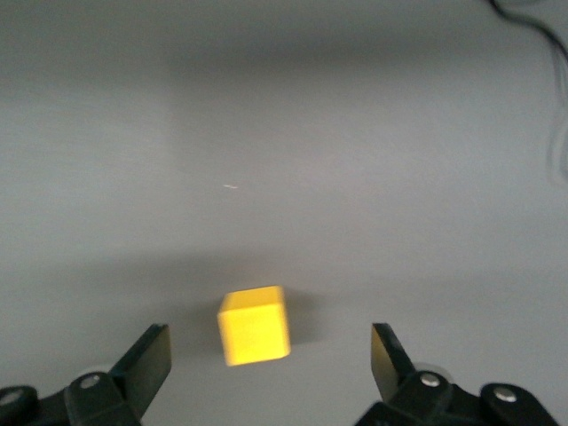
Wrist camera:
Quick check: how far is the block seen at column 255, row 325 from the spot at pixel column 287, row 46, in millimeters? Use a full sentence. In the real scene, the block seen at column 255, row 325 and the spot at pixel column 287, row 46 are separated by 251 mm, point to point.
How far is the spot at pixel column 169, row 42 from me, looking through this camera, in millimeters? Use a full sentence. The spot at pixel column 169, row 42 is at a depth of 309 mm.
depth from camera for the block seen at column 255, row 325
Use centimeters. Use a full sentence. The camera sees the block seen at column 255, row 325 at a depth of 29.1 cm.
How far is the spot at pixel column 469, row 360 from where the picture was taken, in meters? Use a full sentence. The z-distance from the camera to the spot at pixel column 469, row 360 is 0.360 m.
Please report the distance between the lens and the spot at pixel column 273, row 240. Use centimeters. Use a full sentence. The camera sees the spot at pixel column 273, row 240 at a depth of 33.5 cm.
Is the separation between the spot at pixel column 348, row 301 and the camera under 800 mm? Yep.
